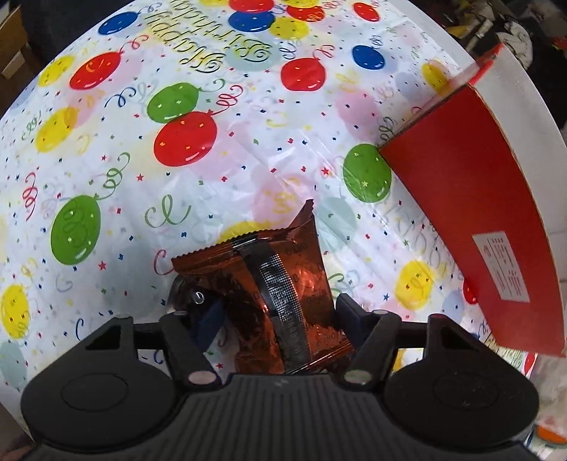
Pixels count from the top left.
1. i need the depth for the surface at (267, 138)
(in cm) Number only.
18.4
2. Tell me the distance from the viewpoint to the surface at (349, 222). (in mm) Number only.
190
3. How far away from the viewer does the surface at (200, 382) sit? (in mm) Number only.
57
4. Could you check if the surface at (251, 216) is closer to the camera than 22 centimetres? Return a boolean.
true
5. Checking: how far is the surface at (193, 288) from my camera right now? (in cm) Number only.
12.6
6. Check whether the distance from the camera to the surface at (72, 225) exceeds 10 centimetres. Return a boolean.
true
